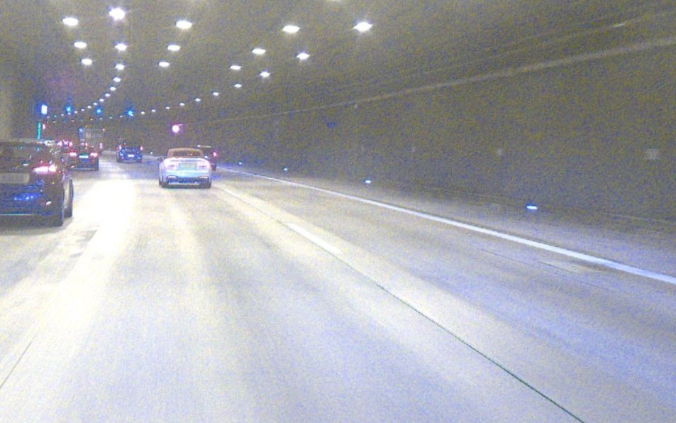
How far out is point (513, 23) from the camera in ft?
101

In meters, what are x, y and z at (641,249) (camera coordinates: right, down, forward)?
(4.72, 0.55, 18.62)

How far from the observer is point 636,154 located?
25.1 meters

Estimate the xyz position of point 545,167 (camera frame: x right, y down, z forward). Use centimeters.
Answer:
(536, -110, 3057)

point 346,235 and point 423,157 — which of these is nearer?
point 346,235

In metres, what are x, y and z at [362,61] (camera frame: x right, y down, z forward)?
(0.99, -5.75, 46.06)

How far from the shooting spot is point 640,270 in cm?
1551

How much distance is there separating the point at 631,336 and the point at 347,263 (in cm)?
591

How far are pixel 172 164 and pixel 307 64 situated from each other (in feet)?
36.2

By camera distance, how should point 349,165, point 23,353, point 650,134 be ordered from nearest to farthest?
point 23,353 → point 650,134 → point 349,165

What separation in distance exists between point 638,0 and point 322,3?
311 inches

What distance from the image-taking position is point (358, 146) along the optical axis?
2145 inches

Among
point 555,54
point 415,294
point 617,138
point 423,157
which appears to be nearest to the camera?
point 415,294

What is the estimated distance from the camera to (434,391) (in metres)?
7.42

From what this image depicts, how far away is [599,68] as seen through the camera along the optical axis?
27.2 metres

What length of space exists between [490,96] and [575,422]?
29324 millimetres

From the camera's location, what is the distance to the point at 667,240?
2081 centimetres

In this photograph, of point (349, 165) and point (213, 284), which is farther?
point (349, 165)

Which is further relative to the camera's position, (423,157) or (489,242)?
(423,157)

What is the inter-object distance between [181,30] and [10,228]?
58.5 ft

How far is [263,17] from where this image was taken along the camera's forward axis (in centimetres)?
3234

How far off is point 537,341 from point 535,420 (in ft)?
9.64

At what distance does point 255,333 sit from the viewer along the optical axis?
31.0 feet
